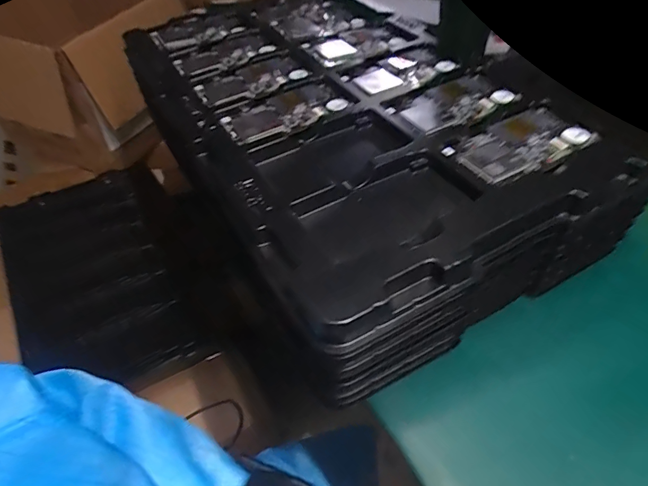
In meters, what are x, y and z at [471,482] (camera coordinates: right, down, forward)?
(0.098, 0.160, 0.281)

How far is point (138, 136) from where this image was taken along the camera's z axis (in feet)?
3.359

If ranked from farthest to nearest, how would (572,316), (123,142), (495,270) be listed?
(123,142) > (572,316) > (495,270)

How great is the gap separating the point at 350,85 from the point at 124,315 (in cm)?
53.0

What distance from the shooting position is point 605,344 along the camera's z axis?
0.346 m

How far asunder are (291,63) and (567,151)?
12.32 inches

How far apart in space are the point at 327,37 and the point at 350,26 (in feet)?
0.165

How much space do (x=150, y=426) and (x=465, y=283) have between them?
24.5 centimetres

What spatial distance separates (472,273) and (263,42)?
431 millimetres

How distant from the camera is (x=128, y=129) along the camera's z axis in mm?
984

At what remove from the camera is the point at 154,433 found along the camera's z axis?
29.5cm

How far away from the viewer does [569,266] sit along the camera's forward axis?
379 millimetres

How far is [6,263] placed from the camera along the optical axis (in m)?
0.820

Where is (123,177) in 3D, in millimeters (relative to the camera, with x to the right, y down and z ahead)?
(-481, -156, 994)

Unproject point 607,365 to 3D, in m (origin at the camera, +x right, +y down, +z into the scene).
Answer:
(0.224, 0.097, 0.334)

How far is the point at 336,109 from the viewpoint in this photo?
1.405ft

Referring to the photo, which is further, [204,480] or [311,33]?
[311,33]

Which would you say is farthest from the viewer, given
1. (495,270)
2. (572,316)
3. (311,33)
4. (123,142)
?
(123,142)

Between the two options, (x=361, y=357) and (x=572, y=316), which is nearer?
(x=361, y=357)

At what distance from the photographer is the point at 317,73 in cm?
46.4

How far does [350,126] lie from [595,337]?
0.930ft

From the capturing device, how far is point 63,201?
89.6cm

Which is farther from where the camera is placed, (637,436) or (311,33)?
(311,33)
